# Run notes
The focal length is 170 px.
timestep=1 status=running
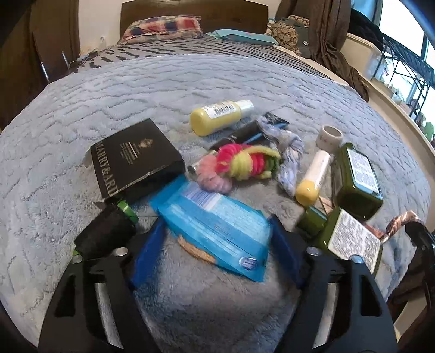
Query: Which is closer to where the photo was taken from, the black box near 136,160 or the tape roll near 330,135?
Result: black box
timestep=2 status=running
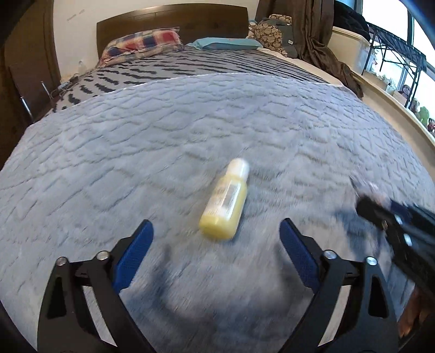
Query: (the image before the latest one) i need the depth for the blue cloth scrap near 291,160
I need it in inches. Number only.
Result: 5.5
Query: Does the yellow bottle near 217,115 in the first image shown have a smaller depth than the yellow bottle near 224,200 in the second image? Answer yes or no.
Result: No
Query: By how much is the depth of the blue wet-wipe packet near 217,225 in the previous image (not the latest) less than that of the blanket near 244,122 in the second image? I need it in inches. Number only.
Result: 6.1
